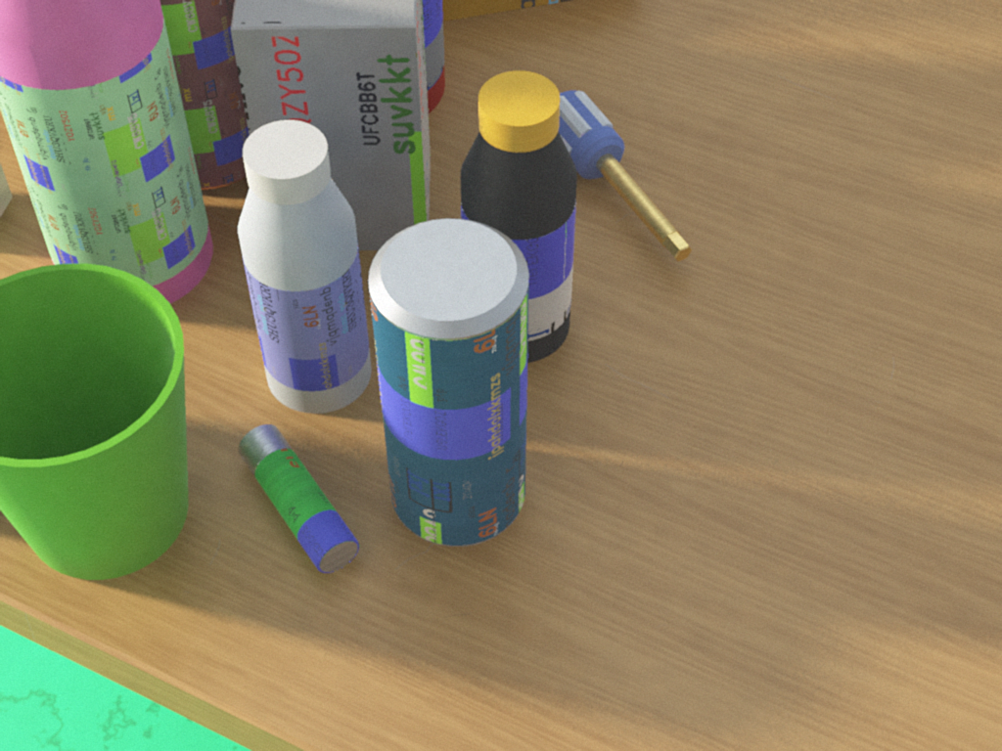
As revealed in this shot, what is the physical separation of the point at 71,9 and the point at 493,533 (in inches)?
9.71

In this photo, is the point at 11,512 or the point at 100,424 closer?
the point at 11,512

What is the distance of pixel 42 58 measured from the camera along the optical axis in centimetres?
56.5

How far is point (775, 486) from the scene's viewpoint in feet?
2.04

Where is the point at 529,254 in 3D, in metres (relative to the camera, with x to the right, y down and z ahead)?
(0.011, -0.047, 0.607)

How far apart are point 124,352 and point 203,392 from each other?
64 millimetres

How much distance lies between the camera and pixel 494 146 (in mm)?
575

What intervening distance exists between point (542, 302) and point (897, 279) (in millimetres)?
169

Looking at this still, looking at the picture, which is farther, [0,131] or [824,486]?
[0,131]

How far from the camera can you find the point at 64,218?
63.4 centimetres

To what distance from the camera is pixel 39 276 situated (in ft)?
1.86

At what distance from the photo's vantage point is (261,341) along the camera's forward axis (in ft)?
2.05

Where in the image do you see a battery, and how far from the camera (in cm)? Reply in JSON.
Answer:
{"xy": [298, 499], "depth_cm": 59.6}

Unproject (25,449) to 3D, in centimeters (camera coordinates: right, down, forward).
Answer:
(-18.4, 2.9, 60.4)

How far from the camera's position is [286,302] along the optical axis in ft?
1.93

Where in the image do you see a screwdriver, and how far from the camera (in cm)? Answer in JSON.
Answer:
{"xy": [604, 160], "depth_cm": 71.0}

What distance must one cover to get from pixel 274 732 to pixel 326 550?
0.07 metres

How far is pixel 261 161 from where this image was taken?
55.2 cm

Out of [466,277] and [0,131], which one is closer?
[466,277]
